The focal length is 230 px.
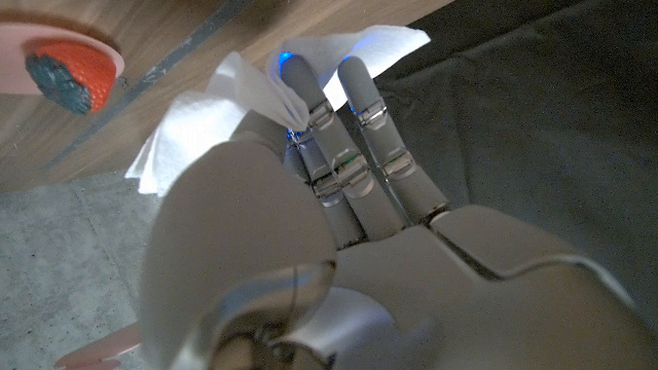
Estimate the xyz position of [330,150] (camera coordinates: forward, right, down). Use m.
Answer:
(0.109, 0.003, -0.018)

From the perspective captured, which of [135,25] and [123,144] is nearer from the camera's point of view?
[135,25]

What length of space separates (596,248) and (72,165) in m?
0.946

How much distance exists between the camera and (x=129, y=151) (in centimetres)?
52.1

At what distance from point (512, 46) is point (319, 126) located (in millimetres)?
344

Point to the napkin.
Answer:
[257,87]

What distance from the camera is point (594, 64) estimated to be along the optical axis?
0.891ft

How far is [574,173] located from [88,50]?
0.525 metres

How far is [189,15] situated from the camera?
0.564 feet

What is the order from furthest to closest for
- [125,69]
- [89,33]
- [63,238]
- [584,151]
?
[63,238] > [584,151] > [125,69] > [89,33]

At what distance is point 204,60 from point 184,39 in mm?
45

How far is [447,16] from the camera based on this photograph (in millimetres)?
318

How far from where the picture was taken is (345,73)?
0.116 meters

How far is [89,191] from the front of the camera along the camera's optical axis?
653mm

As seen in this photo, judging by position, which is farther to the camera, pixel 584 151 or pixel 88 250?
pixel 88 250

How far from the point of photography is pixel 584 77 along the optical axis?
0.278 meters

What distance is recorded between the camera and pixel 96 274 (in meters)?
0.628

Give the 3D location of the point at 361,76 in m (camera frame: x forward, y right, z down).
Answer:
(0.113, 0.018, -0.052)
